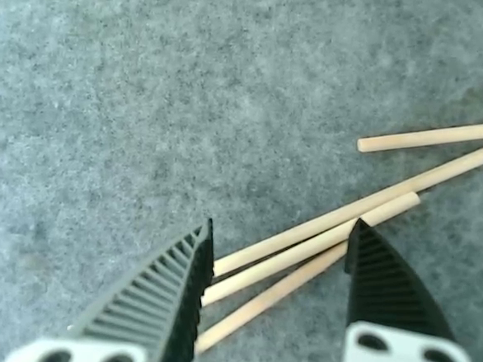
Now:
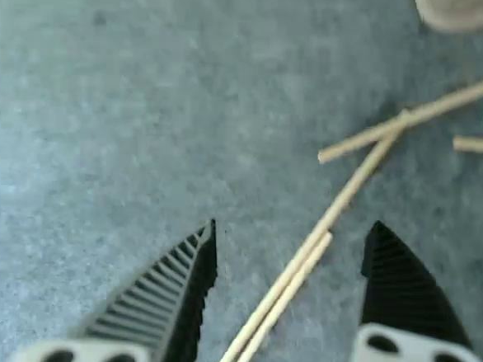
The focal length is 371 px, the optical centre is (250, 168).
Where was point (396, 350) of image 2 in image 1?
on the gripper
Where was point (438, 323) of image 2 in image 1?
on the gripper
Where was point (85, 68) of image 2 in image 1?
out of view
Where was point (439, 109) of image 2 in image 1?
out of view
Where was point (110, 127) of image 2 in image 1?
out of view
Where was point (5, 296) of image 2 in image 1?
out of view
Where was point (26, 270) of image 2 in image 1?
out of view
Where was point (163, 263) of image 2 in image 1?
on the gripper
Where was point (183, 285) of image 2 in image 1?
on the gripper
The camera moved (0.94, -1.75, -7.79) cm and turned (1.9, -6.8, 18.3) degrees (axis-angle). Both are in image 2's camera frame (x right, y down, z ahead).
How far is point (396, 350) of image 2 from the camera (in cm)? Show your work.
In image 1: it moves with the camera, so can't triangulate
Estimated depth: about 7.1 cm
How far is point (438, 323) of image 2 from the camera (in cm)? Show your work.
In image 1: it moves with the camera, so can't triangulate
Estimated depth: about 8.1 cm
